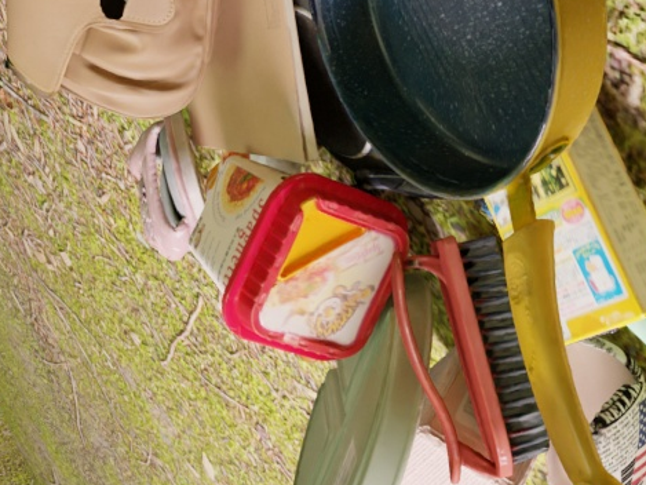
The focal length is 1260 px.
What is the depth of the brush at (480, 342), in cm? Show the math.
Opposite edges: (446, 238), (503, 477)
Real size across the view ≈ 14.8 cm
Size in the image = √((503 - 446)² + (477 - 238)²) = 246 px
Depth = focal length × real size / size in the image = 1260 × 14.8 / 246 = 75.8 cm
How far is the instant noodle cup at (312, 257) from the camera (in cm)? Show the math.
Opposite edges: (192, 232), (392, 299)
Real size across the view ≈ 14.3 cm
Size in the image = √((392 - 192)² + (299 - 232)²) = 211 px
Depth = focal length × real size / size in the image = 1260 × 14.3 / 211 = 85.4 cm
